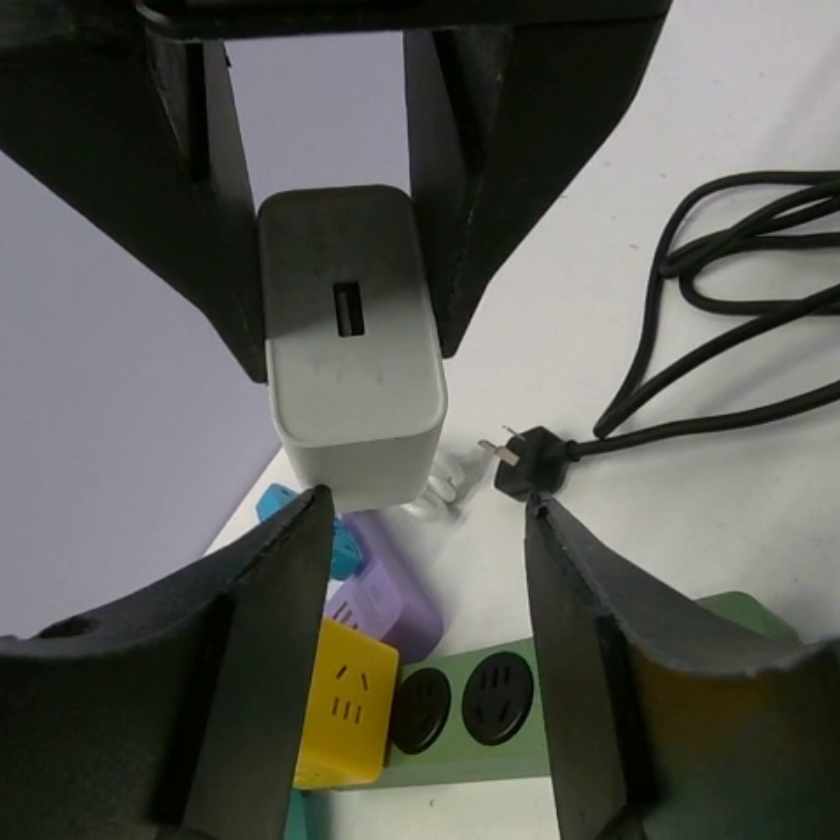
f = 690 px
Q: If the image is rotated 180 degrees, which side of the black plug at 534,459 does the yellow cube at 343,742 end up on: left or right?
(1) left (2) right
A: 2
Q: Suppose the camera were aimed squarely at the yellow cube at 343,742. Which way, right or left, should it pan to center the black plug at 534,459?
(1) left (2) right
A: 2
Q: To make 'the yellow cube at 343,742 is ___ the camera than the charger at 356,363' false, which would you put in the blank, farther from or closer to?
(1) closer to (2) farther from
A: 1
